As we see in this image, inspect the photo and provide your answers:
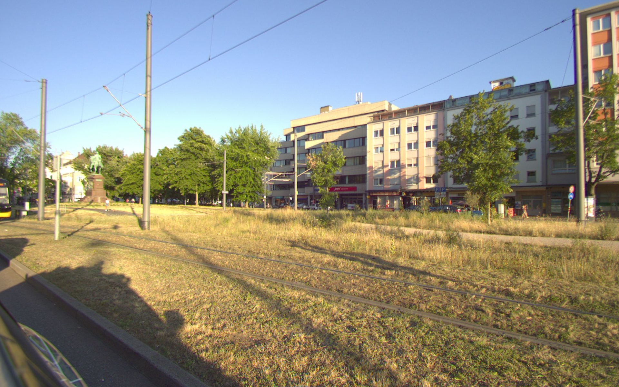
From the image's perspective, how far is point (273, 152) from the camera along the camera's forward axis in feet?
206

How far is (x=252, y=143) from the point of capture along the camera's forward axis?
6287 centimetres

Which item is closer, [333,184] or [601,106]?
[333,184]

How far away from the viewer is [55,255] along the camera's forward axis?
28.0 feet

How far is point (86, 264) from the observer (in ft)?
23.5

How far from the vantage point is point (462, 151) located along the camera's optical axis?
42.4 m

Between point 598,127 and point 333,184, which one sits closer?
point 333,184

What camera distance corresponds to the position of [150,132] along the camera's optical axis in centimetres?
1712

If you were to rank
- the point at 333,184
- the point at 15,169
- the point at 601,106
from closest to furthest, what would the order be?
the point at 333,184, the point at 601,106, the point at 15,169

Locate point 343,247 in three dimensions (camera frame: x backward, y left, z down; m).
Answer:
(-10.76, -1.30, 1.80)

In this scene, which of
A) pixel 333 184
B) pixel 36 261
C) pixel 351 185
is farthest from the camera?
pixel 351 185

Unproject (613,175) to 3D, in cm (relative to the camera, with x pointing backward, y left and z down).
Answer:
(-3372, -3239, -174)

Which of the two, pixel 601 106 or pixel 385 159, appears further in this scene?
pixel 385 159

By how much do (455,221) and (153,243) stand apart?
1638cm

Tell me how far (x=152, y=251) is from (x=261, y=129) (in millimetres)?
55587

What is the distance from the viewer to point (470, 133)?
3996cm

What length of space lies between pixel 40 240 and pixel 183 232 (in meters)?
5.64

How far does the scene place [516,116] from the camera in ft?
164

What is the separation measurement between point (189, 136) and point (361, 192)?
3728 centimetres

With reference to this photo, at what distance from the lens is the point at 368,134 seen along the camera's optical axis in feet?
201

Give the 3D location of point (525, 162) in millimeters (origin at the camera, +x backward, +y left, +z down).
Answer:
(-44678, -30595, -4081)

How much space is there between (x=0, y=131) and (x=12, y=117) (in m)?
4.23

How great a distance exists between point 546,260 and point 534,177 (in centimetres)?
4488
